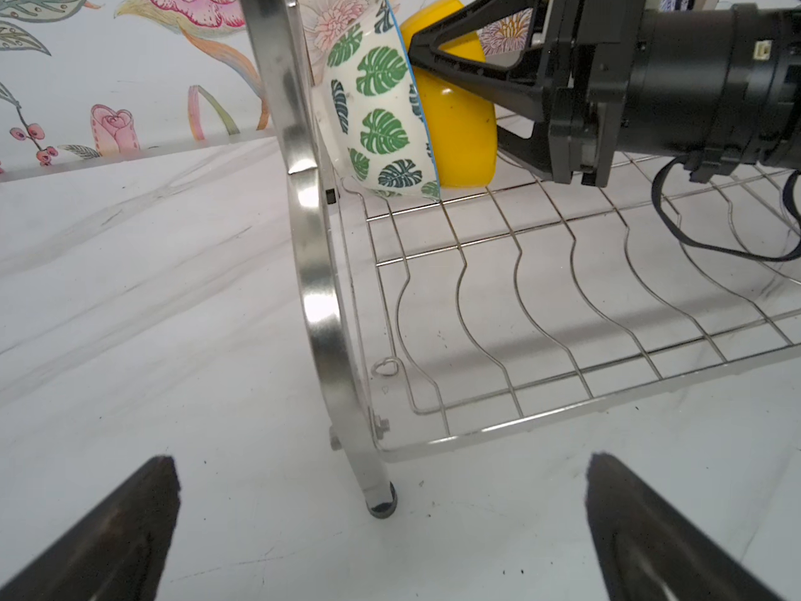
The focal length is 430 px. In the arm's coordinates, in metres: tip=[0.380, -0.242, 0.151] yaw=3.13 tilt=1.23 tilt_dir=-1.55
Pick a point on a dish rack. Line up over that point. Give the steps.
Dish rack: pixel (317, 278)
Going straight down, the gripper lands at: (405, 587)
Offset right in the picture ≈ -0.020 m
Offset up in the picture ≈ 0.056 m
Picture right, in the arm's axes = (cos(yaw), sin(yaw)) = (cos(3.13), sin(3.13)) = (-1.000, 0.012)
Picture up, in the arm's axes = (-sin(yaw), cos(yaw)) = (-0.012, -1.000)
Move = offset right × picture right + offset up × picture up = -0.020 × (-1.000, 0.012) + 0.056 × (-0.012, -1.000) = (0.019, -0.056) m
New position = tip + move = (0.380, -0.242) + (0.019, -0.056) = (0.399, -0.298) m
Length of the move = √(0.019² + (-0.056)²) = 0.059 m
Lined up before the move (within 0.02 m)? 0.059 ≥ 0.02, so no
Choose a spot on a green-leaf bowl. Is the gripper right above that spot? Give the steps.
Green-leaf bowl: pixel (376, 114)
Going straight down, the gripper lands at: (405, 587)
Offset right in the picture ≈ -0.001 m
Offset up in the picture ≈ 0.166 m
Picture right, in the arm's axes = (cos(yaw), sin(yaw)) = (cos(3.13), sin(3.13)) = (-1.000, 0.012)
Picture up, in the arm's axes = (-sin(yaw), cos(yaw)) = (-0.012, -1.000)
Move = offset right × picture right + offset up × picture up = -0.001 × (-1.000, 0.012) + 0.166 × (-0.012, -1.000) = (-0.001, -0.166) m
New position = tip + move = (0.380, -0.242) + (-0.001, -0.166) = (0.379, -0.408) m
Length of the move = √((-0.001)² + (-0.166)²) = 0.166 m
Lined up (within 0.02 m)? 0.166 ≥ 0.02, so no
